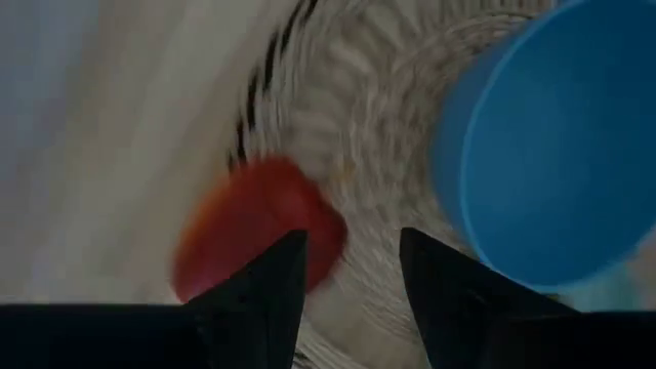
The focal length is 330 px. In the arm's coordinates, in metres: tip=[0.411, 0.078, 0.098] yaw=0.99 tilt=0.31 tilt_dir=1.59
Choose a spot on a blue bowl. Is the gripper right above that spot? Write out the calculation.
Blue bowl: pixel (543, 150)
Where the gripper would land: (317, 201)
Gap right in the picture ≈ 0.154 m
Gap up in the picture ≈ 0.024 m
Picture right, in the arm's axes = (cos(yaw), sin(yaw)) = (cos(0.99), sin(0.99)) = (0.549, 0.836)
Picture up, in the arm's axes = (-sin(yaw), cos(yaw)) = (-0.836, 0.549)
Move = gap right × picture right + gap up × picture up = 0.154 × (0.549, 0.836) + 0.024 × (-0.836, 0.549) = (0.064, 0.142) m
New position = tip + move = (0.411, 0.078) + (0.064, 0.142) = (0.475, 0.220) m
Length of the move = √(0.064² + 0.142²) = 0.156 m
Lined up (within 0.02 m)? 0.156 ≥ 0.02, so no
